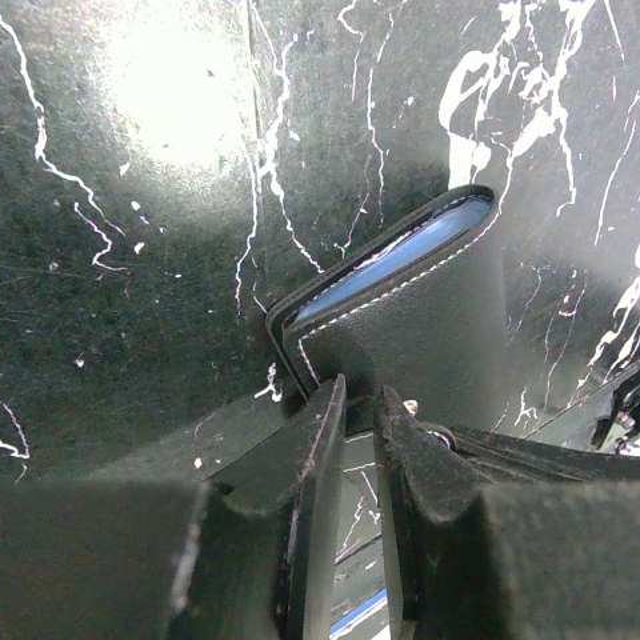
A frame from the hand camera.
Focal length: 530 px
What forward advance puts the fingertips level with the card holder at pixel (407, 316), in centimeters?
1.3 cm
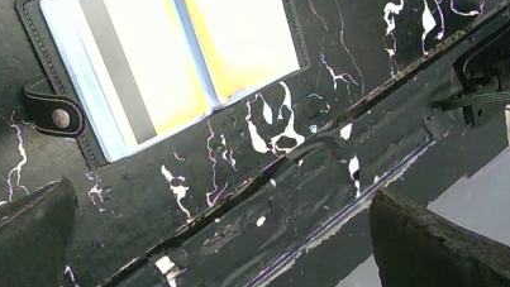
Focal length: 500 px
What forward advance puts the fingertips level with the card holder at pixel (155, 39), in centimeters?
13.5 cm
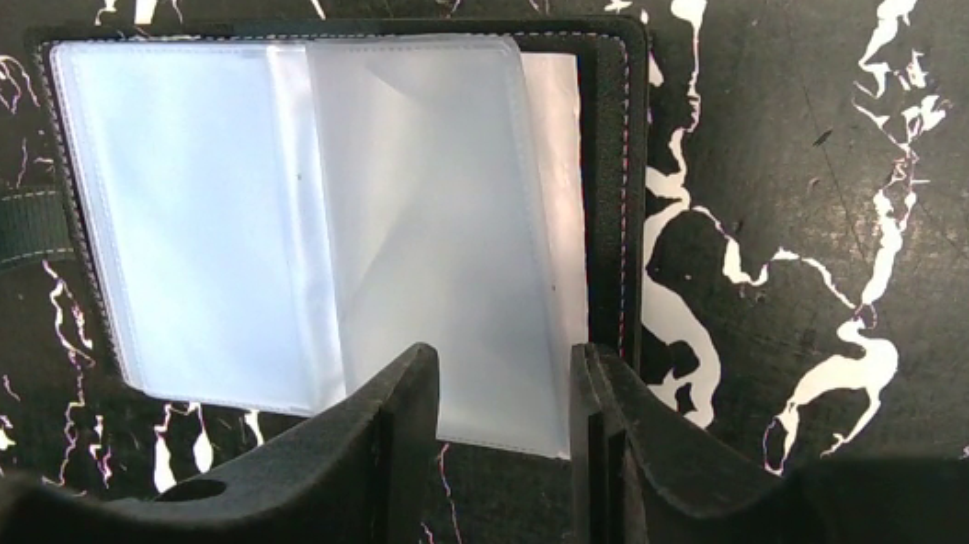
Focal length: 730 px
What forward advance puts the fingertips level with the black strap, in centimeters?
5.6 cm
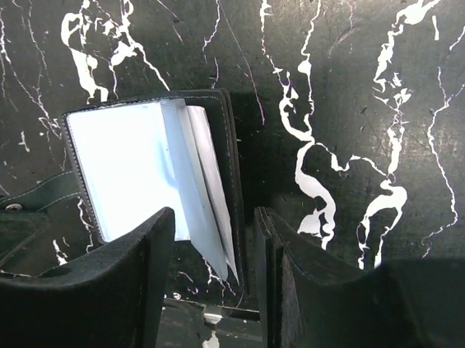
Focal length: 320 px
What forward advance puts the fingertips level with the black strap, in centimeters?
7.3 cm
